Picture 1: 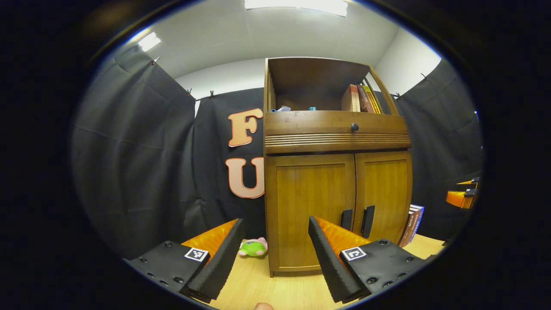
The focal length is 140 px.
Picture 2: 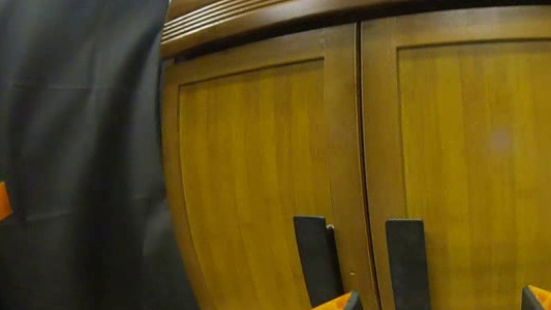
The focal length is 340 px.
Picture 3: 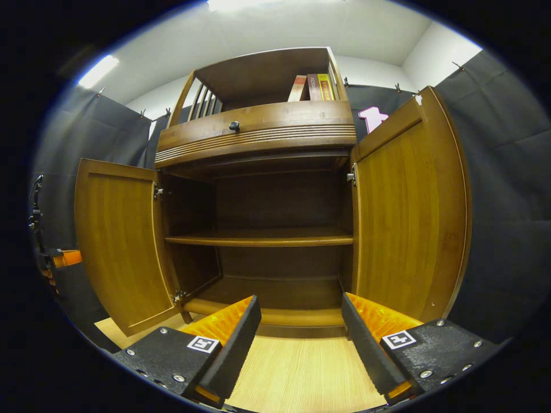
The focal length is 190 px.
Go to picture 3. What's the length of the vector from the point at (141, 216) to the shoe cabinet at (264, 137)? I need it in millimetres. Best guess: 422 millimetres.
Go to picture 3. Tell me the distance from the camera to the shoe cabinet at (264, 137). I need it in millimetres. Estimated at 414 millimetres.
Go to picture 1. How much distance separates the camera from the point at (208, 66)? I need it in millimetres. Estimated at 1562 millimetres.
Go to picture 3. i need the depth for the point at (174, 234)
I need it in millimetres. The point at (174, 234) sits about 539 millimetres away.
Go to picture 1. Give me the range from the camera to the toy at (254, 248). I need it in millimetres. 562 millimetres.
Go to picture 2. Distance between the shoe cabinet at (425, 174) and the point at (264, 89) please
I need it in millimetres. About 193 millimetres apart.
